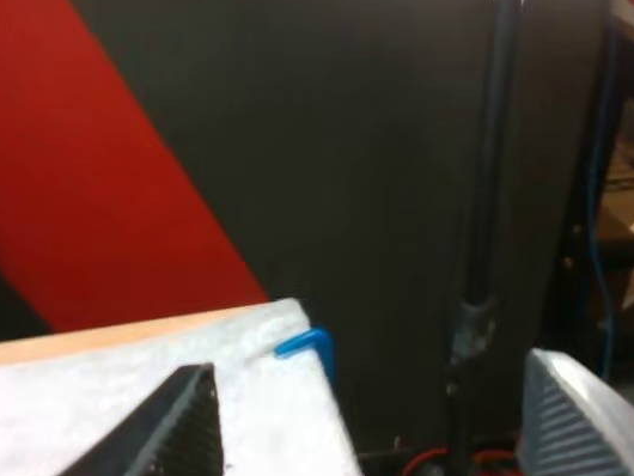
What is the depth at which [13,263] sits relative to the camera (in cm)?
95.7

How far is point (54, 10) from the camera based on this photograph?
783mm

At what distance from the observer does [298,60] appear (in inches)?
34.48

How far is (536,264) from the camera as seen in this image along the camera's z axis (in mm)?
1220

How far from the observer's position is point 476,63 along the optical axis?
3.047ft

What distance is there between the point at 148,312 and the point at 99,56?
0.39 m

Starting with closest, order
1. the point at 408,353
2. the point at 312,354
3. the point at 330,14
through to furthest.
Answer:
the point at 312,354 < the point at 330,14 < the point at 408,353

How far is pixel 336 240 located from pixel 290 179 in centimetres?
13.2

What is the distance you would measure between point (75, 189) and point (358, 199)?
0.37 meters

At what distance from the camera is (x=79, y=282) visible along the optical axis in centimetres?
100.0

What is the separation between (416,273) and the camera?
1.14 meters

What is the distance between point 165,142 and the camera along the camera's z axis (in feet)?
2.97

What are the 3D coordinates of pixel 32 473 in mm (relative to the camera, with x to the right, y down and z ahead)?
(-218, 181, 564)

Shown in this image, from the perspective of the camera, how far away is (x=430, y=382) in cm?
129.8

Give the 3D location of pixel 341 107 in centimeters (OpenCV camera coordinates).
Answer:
(3.1, -16.6, 92.8)

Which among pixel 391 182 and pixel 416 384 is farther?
pixel 416 384

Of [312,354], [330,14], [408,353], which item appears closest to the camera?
[312,354]

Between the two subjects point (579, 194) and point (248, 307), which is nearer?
point (248, 307)

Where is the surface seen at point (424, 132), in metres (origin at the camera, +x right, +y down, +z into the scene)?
(0.144, -0.142, 0.979)

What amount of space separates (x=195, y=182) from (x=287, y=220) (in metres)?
0.14

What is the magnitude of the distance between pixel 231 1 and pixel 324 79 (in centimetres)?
14.8

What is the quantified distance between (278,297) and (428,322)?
0.27m
